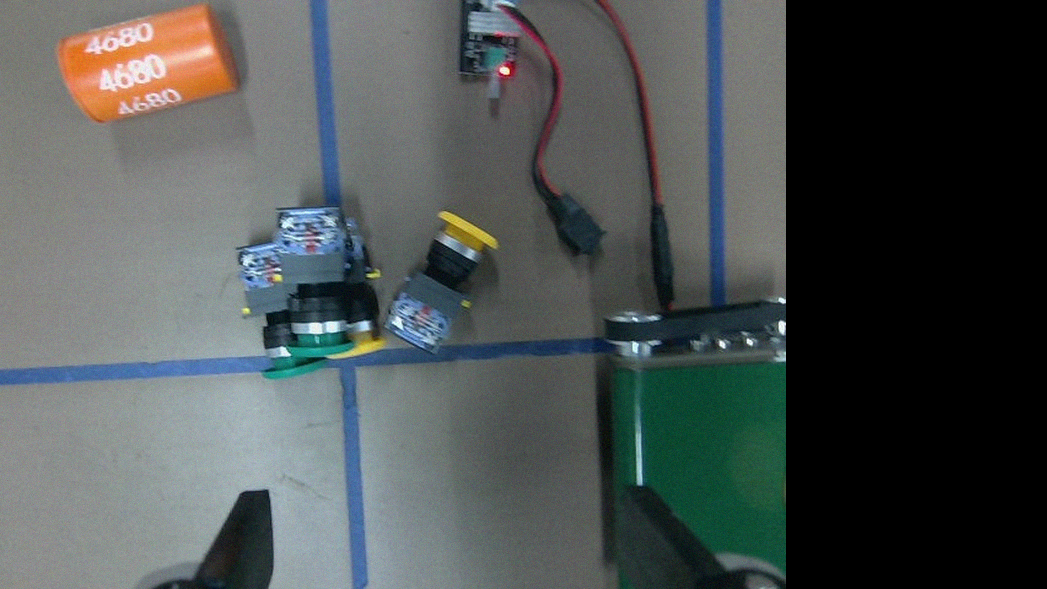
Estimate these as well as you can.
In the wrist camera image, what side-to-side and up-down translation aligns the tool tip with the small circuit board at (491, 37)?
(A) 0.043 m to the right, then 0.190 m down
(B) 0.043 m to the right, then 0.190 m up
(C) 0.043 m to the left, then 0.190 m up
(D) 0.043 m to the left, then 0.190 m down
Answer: (B) 0.043 m to the right, then 0.190 m up
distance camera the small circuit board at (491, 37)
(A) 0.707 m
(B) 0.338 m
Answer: (B) 0.338 m
